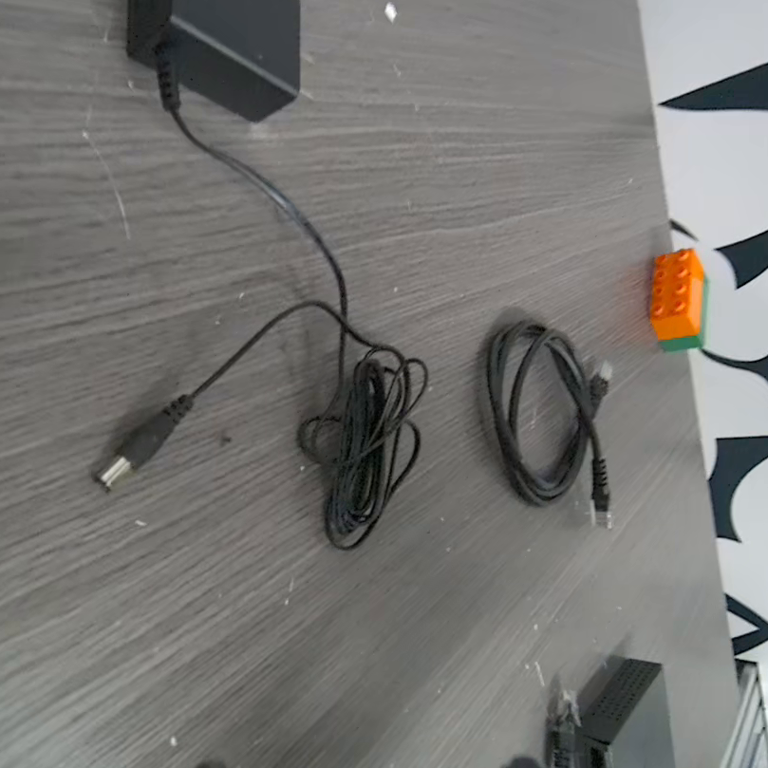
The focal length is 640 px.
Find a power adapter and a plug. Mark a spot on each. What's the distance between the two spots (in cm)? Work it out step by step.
Power adapter: pixel (209, 8), depth ≈ 18.9 cm
Plug: pixel (145, 440), depth ≈ 18.5 cm
Gap in the image plane ≈ 12.1 cm
Depth gap = 18.9 - 18.5 = 0.4 cm
Total distance = √(gap in the image plane² + depth gap²) = √(12.1² + 0.4²) = 12.1 cm
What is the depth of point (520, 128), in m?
0.392
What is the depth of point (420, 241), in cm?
30.6
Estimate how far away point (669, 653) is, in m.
0.533
